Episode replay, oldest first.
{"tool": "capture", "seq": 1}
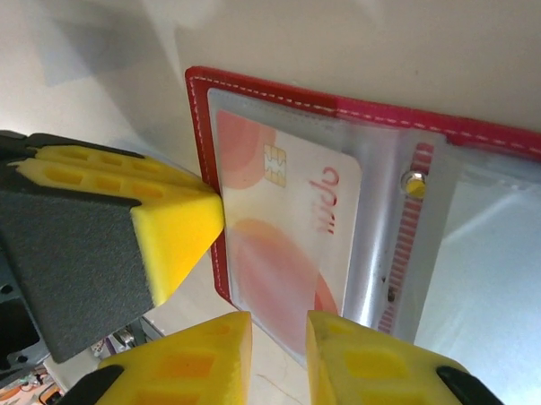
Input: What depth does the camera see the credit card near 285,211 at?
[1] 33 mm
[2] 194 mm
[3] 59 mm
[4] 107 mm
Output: [4] 107 mm
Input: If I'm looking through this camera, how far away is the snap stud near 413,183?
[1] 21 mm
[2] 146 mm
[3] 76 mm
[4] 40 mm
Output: [3] 76 mm
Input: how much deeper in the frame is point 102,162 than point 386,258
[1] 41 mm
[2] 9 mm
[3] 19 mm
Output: [1] 41 mm
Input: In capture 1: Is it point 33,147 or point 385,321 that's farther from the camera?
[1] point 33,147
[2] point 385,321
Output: [1] point 33,147
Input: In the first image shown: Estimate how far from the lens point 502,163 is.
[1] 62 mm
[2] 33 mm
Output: [1] 62 mm
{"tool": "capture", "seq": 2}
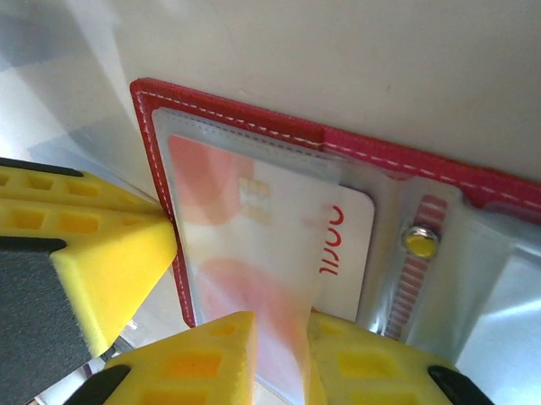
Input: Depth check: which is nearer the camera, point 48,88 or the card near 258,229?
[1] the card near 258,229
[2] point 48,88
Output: [1] the card near 258,229
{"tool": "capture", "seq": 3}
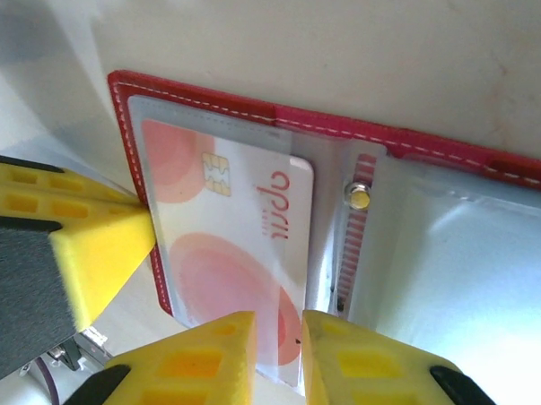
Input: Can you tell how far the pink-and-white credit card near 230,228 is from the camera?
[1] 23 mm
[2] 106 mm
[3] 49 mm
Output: [2] 106 mm
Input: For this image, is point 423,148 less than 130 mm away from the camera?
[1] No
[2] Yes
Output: [2] Yes
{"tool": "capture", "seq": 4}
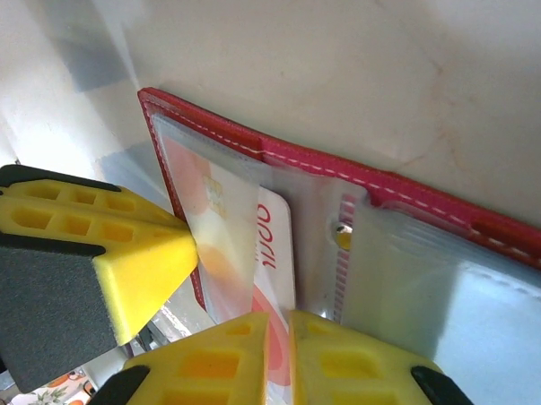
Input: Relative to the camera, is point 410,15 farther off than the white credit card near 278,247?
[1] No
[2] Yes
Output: [1] No
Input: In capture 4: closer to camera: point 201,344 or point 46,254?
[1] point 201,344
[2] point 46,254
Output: [1] point 201,344
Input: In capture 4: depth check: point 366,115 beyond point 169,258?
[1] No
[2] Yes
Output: [1] No
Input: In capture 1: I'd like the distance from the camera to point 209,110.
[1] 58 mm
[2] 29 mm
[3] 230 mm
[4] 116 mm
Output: [4] 116 mm
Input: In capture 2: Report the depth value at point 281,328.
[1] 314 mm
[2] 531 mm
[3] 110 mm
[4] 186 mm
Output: [3] 110 mm
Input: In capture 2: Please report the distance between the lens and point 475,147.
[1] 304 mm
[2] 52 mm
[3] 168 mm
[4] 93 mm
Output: [2] 52 mm
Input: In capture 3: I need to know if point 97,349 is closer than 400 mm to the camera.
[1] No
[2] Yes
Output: [2] Yes
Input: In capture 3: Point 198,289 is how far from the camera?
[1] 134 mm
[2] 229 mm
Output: [1] 134 mm
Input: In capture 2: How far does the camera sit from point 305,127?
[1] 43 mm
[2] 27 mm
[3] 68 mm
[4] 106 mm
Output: [3] 68 mm
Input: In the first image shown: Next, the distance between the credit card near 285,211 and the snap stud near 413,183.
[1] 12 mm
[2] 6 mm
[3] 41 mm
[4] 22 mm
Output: [3] 41 mm
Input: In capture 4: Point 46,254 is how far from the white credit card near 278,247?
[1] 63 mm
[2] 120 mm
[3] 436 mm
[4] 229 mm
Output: [1] 63 mm
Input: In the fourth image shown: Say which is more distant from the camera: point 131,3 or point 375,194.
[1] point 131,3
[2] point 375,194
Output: [1] point 131,3
